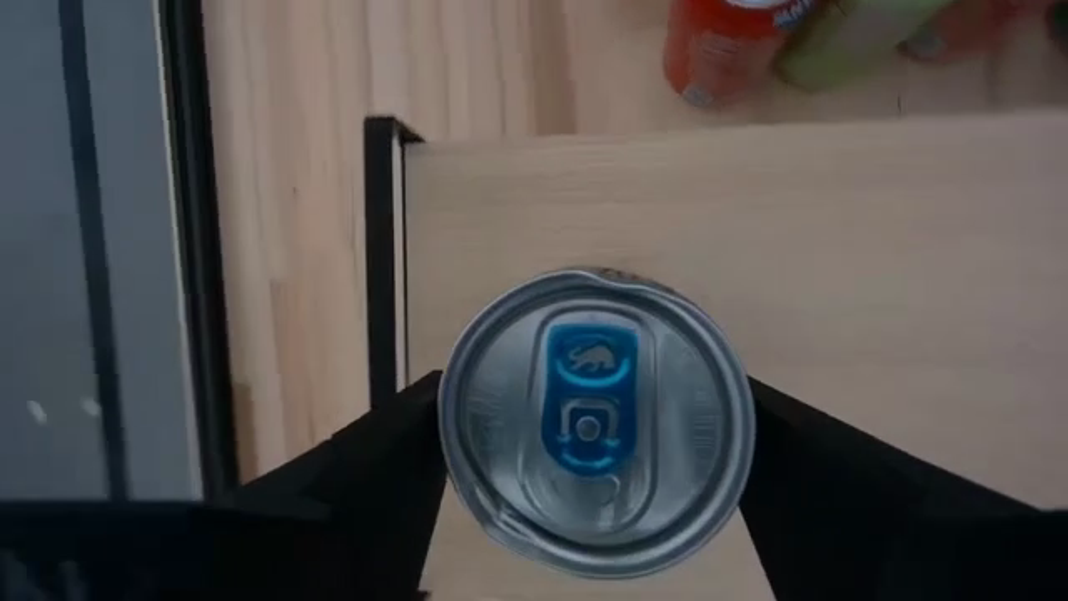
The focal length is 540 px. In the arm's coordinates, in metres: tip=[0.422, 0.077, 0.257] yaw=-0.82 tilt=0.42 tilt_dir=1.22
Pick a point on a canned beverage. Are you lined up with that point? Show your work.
Canned beverage: pixel (598, 428)
Where the gripper would land: (587, 399)
Gap right in the image ≈ 0.004 m
Gap up in the image ≈ -0.001 m
Image right, in the arm's axes = (cos(yaw), sin(yaw)) = (cos(-0.82), sin(-0.82)) = (0.682, -0.731)
Image up, in the arm's axes = (-sin(yaw), cos(yaw)) = (0.731, 0.682)
Move = gap right * image right + gap up * image up = 0.004 * (0.682, -0.731) + (-0.001) * (0.731, 0.682) = (0.002, -0.004) m
New position = tip + move = (0.422, 0.077) + (0.002, -0.004) = (0.424, 0.073) m
Distance to move = sqrt(0.002^2 + (-0.004)^2) = 0.004 m
Lined up (within 0.02 m)? 0.004 < 0.02, so yes
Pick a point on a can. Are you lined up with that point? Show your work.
Can: pixel (728, 34)
Where the gripper would land: (587, 399)
Gap right in the image ≈ 0.047 m
Gap up in the image ≈ 0.142 m
Image right, in the arm's axes = (cos(yaw), sin(yaw)) = (cos(-0.82), sin(-0.82)) = (0.682, -0.731)
Image up, in the arm's axes = (-sin(yaw), cos(yaw)) = (0.731, 0.682)
Move = gap right * image right + gap up * image up = 0.047 * (0.682, -0.731) + 0.142 * (0.731, 0.682) = (0.136, 0.062) m
New position = tip + move = (0.422, 0.077) + (0.136, 0.062) = (0.558, 0.139) m
Distance to move = sqrt(0.136^2 + 0.062^2) = 0.149 m
Lined up (within 0.02 m)? 0.149 >= 0.02, so no
